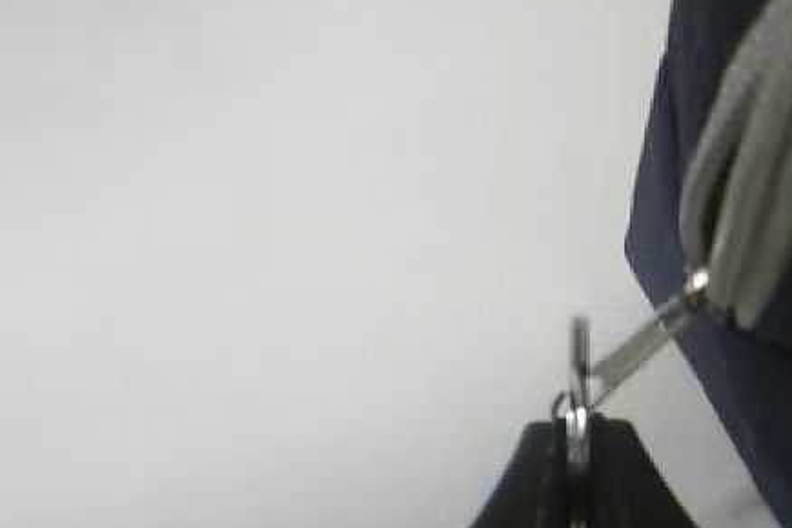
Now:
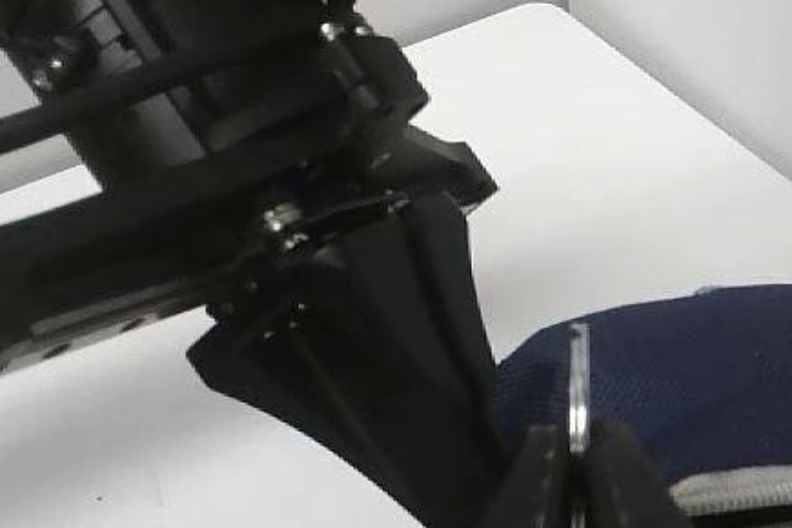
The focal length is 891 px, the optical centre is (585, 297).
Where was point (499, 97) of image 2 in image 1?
out of view
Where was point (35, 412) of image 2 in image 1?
out of view
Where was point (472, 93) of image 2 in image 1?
out of view
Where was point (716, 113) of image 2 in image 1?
out of view
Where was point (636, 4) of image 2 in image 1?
out of view
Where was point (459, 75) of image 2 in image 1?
out of view
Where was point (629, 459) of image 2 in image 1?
on the gripper
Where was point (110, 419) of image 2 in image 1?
out of view
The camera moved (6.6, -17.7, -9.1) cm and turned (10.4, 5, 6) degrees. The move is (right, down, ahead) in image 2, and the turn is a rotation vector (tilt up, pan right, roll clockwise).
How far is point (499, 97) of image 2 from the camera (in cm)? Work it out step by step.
In image 1: out of view, so can't triangulate
Depth ≈ 70.3 cm
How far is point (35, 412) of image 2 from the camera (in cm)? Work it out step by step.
In image 1: out of view, so can't triangulate
Depth ≈ 50.9 cm
